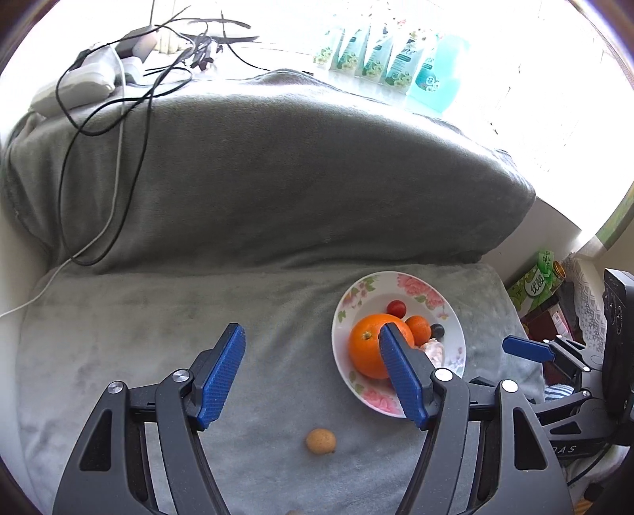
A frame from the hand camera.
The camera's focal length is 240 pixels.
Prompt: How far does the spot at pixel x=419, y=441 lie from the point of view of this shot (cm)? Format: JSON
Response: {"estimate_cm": 20}

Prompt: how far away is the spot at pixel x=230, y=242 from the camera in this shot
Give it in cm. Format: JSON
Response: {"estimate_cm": 28}

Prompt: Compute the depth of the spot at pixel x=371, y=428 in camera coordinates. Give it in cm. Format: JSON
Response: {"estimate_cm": 21}

